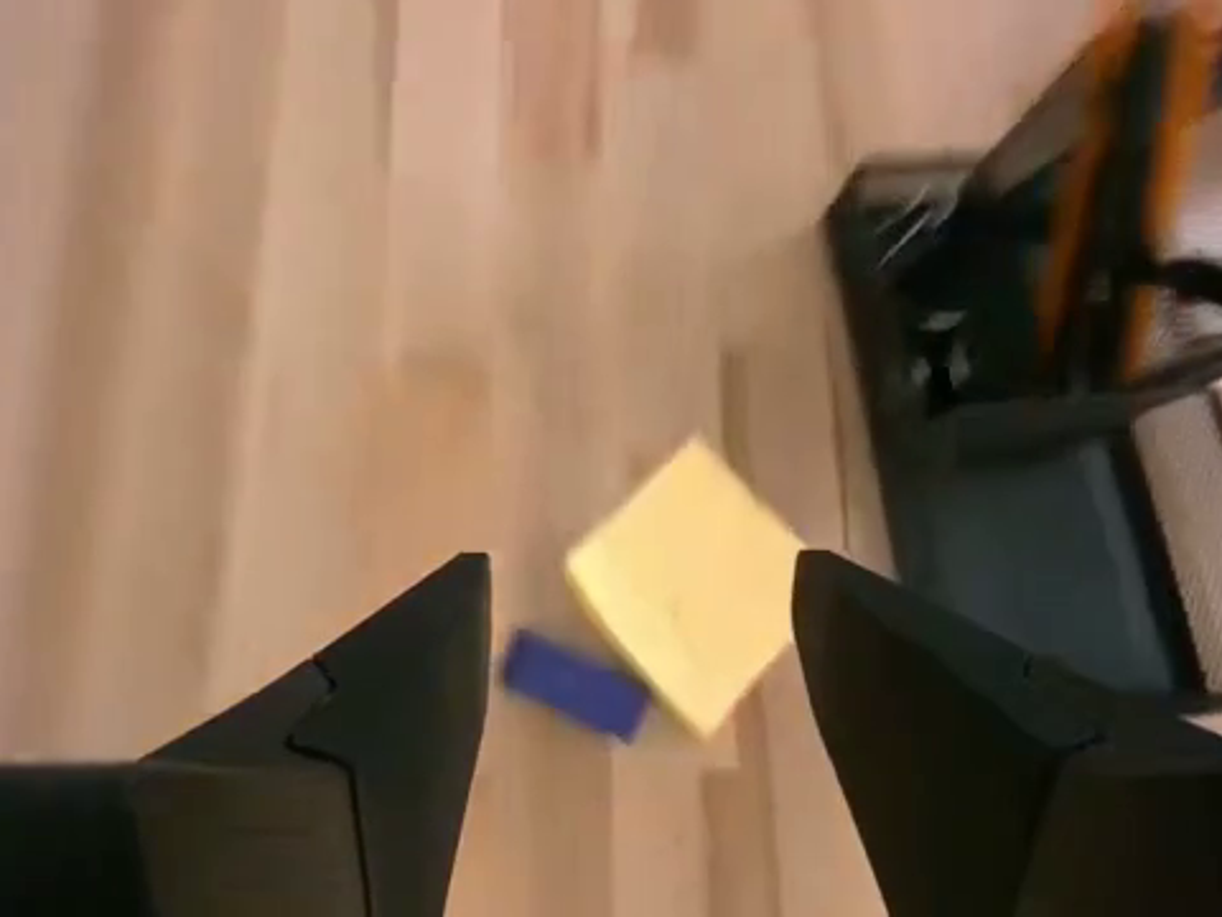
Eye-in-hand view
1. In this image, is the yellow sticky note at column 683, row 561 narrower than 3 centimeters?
no
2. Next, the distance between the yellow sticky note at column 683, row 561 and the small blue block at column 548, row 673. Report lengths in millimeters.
62 millimeters
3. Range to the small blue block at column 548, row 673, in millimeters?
277 millimeters
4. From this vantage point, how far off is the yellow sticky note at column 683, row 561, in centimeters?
29.6 centimeters
